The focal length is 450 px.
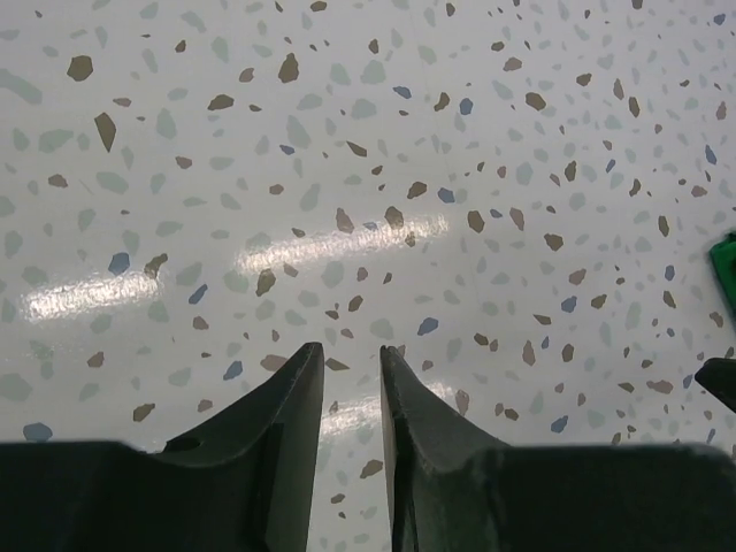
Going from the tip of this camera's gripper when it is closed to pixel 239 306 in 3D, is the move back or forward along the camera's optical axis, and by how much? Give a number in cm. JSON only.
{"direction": "forward", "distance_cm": 16.6}

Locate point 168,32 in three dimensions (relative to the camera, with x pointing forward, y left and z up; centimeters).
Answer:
(31.7, 14.8, 17.6)

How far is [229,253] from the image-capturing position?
31.6cm

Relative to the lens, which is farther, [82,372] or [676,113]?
[676,113]

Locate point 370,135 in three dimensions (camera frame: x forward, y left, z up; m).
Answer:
(0.353, 0.004, 0.114)

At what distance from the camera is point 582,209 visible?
40.4cm

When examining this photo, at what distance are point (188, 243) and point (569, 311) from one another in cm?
31.5

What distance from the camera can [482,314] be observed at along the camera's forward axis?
1.203 ft

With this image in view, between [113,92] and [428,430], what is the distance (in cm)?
33.1

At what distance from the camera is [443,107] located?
0.373 m

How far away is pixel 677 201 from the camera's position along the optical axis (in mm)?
437

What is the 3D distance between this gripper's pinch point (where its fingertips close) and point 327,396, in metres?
0.190

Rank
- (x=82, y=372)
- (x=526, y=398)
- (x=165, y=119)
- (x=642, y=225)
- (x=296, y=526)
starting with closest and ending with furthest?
(x=296, y=526) → (x=82, y=372) → (x=165, y=119) → (x=526, y=398) → (x=642, y=225)

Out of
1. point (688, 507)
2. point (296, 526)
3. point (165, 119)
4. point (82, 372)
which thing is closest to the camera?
point (688, 507)

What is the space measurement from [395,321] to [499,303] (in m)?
0.093

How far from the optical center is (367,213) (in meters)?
0.347

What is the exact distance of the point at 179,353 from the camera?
0.987 feet

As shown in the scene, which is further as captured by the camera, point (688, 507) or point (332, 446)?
point (332, 446)

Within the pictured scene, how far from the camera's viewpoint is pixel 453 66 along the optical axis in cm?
37.9

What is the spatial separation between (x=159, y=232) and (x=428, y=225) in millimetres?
198

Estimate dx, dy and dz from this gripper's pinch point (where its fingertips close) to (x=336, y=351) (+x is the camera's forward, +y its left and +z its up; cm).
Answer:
(18.3, 2.1, -2.8)

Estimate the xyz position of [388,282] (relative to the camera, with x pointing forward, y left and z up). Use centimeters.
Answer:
(34.7, -1.0, -0.2)

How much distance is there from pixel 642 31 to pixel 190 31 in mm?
425

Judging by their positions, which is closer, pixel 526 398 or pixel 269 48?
pixel 269 48

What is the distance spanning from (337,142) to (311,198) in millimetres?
50

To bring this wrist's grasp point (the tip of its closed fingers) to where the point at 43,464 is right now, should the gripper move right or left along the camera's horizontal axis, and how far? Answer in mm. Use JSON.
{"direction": "left", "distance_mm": 16}

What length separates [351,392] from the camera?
1.087 feet
